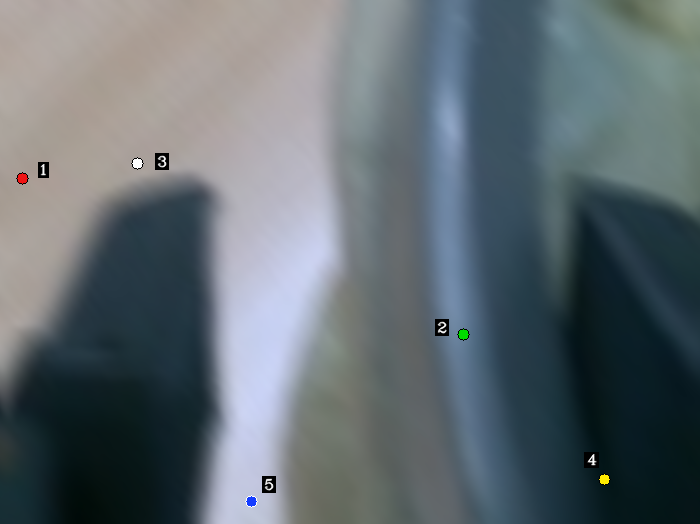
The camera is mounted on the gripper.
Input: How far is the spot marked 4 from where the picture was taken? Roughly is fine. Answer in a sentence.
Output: I'd say 9 cm.
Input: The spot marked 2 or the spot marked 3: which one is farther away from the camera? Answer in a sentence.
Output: The spot marked 3 is farther.
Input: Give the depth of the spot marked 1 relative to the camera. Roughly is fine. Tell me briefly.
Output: 41 cm or so.
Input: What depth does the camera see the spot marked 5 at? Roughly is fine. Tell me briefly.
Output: Roughly 37 cm.
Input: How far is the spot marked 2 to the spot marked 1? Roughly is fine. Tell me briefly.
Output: About 34 cm.
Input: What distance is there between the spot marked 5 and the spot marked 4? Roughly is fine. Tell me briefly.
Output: Just about 29 cm.
